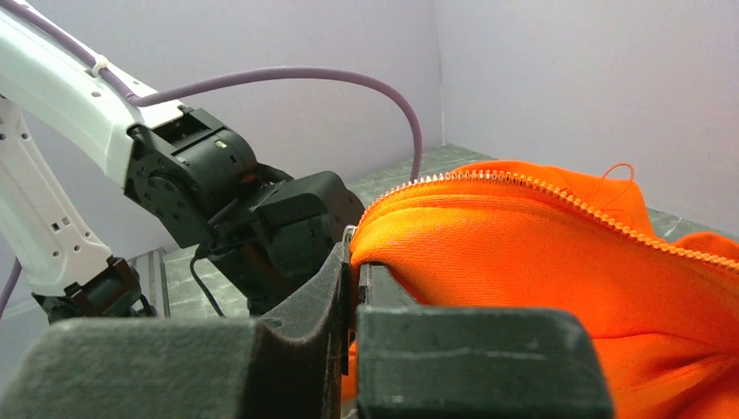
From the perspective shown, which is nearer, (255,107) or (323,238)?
(323,238)

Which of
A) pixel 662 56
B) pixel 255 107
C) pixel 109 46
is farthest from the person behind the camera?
pixel 255 107

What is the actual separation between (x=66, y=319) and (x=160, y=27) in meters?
0.47

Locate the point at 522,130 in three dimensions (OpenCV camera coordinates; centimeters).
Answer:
(29.9, -15.8, 77.2)

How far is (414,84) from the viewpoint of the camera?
0.92m

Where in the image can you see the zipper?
[523, 180]

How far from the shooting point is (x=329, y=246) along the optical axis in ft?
0.83

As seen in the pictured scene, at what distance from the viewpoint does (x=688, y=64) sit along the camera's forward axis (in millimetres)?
492

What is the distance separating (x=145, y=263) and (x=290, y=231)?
58.2cm

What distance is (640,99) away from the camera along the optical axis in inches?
21.99

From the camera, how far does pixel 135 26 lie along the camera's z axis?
23.63 inches

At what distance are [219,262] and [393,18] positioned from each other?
730mm

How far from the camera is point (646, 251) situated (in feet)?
0.40

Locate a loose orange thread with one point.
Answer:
[620,170]

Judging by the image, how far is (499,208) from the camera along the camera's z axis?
0.414 ft

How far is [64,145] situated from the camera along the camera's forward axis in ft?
1.99

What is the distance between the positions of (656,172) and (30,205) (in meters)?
0.79

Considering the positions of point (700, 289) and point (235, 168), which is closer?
point (700, 289)

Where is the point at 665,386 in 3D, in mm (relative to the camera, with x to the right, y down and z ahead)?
(92, 57, 119)
